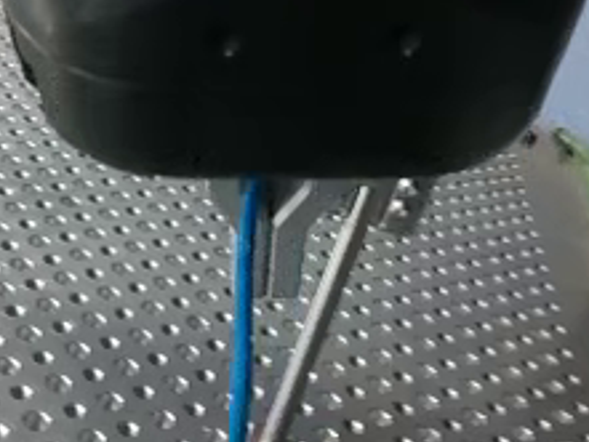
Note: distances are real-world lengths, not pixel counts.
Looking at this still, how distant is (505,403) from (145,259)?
170 millimetres

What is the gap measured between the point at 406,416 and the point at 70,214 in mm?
180

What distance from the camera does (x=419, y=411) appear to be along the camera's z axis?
33.7cm

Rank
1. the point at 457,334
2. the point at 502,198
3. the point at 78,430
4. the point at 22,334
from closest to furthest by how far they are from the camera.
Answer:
1. the point at 78,430
2. the point at 22,334
3. the point at 457,334
4. the point at 502,198

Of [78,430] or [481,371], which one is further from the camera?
[481,371]

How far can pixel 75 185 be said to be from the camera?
1.347ft

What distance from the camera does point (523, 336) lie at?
1.350 feet

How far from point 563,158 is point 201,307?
1.311 ft

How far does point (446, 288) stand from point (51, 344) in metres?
0.212

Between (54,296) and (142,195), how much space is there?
0.103m

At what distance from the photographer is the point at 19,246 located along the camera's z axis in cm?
34.9

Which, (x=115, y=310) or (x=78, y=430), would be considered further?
(x=115, y=310)

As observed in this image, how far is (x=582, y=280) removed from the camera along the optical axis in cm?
48.3

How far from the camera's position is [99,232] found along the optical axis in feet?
1.239

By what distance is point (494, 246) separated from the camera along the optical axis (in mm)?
487

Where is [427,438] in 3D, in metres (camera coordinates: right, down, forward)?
(0.053, 0.087, 0.331)

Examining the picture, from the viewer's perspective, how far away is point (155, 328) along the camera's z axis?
0.330 meters

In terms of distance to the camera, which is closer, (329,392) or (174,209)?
(329,392)

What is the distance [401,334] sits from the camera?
0.381 metres

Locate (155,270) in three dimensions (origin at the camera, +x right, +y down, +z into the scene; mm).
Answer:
(-63, 23, 365)

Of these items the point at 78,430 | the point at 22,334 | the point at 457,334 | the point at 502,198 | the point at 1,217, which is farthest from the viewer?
the point at 502,198

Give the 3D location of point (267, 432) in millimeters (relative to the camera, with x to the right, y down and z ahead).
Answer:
(-9, 73, 280)

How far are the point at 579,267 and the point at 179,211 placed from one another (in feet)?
0.788
